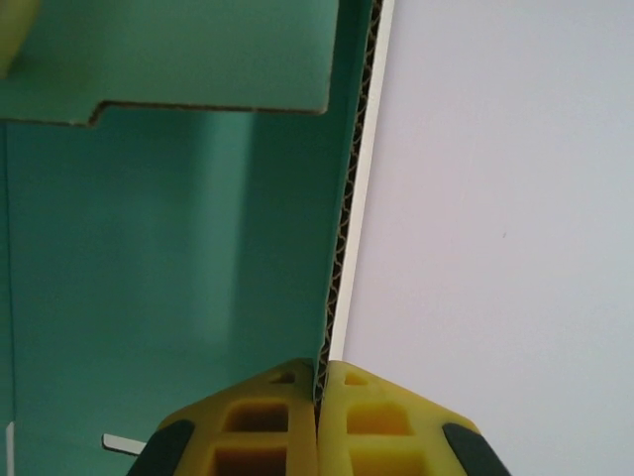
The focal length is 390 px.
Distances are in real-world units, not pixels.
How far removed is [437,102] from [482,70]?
57 millimetres

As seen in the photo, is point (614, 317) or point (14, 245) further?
point (614, 317)

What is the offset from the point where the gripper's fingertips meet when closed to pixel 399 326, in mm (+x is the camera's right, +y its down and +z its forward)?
(109, 87, 436)

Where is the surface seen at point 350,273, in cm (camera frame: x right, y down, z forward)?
(4.2, 4.9, 52.6)

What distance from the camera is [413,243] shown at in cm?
49.9

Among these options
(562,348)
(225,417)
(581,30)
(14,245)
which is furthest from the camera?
(562,348)

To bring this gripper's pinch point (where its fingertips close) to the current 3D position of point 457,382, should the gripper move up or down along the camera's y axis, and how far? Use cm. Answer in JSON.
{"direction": "down", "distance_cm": 15.5}

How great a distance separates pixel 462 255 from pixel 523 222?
0.078 m

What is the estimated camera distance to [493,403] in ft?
1.604

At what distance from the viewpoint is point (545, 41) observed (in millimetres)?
400

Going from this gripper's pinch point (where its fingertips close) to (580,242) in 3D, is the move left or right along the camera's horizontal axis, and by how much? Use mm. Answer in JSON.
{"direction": "right", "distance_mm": 278}

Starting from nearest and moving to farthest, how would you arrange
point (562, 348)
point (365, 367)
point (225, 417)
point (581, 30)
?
point (225, 417) < point (581, 30) < point (562, 348) < point (365, 367)

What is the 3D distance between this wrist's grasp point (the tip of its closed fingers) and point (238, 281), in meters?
0.050

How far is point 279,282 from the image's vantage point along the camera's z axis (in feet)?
0.418

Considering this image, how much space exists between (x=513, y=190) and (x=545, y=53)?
14.6 centimetres

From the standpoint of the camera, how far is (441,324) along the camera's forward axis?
1.640 ft

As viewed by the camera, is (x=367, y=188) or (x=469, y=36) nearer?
(x=469, y=36)

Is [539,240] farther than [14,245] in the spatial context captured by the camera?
Yes

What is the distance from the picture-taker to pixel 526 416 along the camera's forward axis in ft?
1.568

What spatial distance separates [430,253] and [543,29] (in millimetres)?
271

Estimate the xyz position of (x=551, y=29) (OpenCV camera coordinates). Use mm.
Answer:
(241, -215, 397)

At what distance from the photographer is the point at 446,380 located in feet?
1.678

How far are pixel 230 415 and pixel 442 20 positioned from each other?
1.611 feet

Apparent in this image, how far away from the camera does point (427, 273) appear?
496 millimetres

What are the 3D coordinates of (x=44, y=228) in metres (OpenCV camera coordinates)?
(-0.093, -0.003, 0.130)

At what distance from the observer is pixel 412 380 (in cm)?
53.8

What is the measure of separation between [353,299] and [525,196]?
0.853ft
